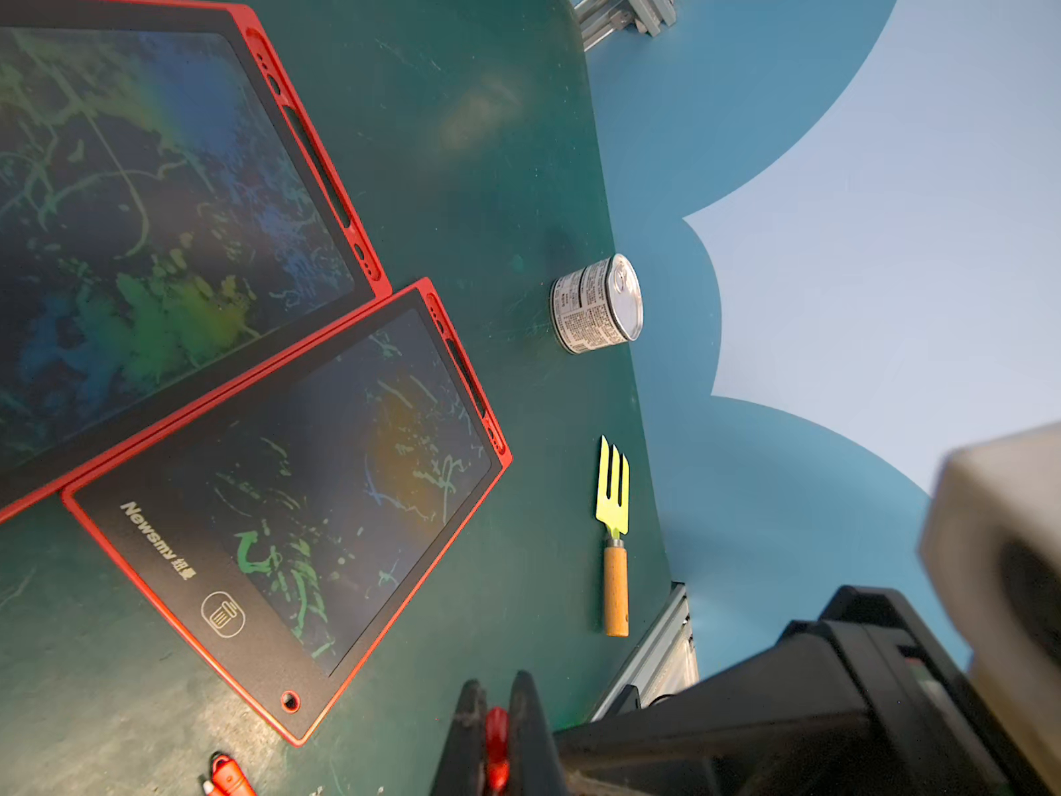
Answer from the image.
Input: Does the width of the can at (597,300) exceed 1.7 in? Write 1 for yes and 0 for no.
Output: 1
